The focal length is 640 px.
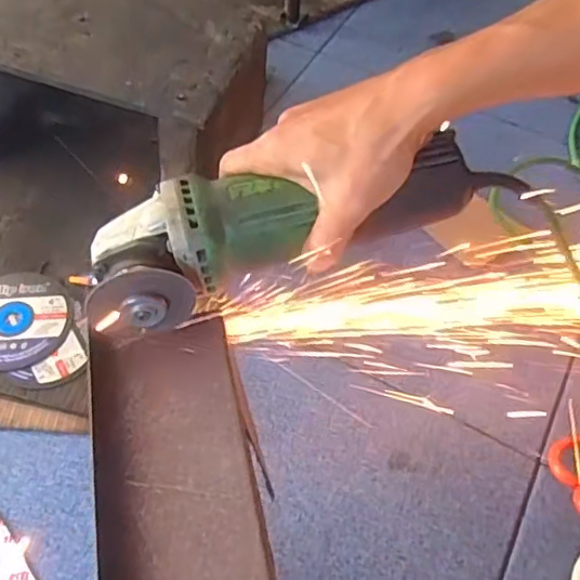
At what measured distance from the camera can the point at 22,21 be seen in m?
0.580

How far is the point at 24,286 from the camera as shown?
587mm

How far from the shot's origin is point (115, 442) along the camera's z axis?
37.0 cm

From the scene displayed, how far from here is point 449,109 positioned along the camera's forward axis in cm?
36.0

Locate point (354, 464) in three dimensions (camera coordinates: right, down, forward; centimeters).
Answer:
(5.1, 14.2, 53.2)

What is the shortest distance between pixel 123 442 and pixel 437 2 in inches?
32.25

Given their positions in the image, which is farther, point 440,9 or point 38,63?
point 440,9

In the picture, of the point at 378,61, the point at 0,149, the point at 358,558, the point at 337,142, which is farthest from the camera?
the point at 378,61

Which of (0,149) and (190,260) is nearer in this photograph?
(190,260)

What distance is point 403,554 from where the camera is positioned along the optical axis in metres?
0.496

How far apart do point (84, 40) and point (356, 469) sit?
0.441 metres

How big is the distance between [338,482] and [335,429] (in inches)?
1.78

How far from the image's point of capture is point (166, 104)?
1.751 feet

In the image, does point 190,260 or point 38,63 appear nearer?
point 190,260

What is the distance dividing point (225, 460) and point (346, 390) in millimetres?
226

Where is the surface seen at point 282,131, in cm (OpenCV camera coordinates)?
(-0.5, -9.5, 38.6)

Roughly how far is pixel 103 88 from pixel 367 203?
284 millimetres

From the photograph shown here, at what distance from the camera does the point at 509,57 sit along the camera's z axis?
347mm

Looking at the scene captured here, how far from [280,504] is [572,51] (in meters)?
0.367

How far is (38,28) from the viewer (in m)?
0.575

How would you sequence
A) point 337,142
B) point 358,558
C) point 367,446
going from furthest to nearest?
point 367,446, point 358,558, point 337,142

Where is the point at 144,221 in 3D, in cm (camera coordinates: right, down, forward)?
(-9.0, -4.2, 38.9)

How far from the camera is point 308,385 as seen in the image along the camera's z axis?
56.7cm
